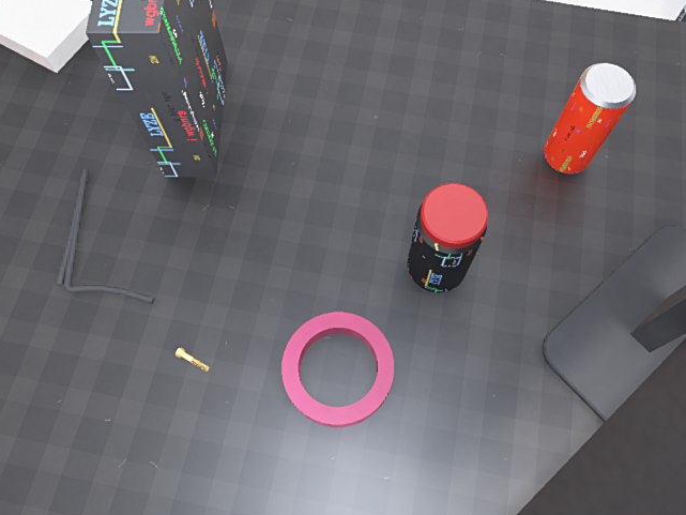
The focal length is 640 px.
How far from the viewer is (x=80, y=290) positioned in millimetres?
659

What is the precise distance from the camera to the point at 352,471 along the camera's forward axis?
0.596 meters

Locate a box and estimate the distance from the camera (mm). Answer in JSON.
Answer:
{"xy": [37, 20], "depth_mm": 758}

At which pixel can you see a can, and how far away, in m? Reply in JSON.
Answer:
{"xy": [589, 117], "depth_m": 0.607}

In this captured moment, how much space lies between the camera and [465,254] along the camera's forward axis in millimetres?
558

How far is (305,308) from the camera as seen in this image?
2.145 ft

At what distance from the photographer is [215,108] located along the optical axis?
703mm

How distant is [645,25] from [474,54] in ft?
0.744

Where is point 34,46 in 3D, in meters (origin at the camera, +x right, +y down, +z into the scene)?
(-0.360, -0.246, 0.744)

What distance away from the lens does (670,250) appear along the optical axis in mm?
662

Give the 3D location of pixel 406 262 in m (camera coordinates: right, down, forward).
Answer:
(0.067, 0.006, 0.671)

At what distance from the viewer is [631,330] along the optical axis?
24.82 inches

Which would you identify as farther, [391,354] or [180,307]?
[180,307]

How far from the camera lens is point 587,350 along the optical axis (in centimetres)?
62.4

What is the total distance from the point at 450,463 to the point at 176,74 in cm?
42.8

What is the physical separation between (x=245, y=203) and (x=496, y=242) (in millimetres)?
275

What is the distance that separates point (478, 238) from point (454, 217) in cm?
2.9
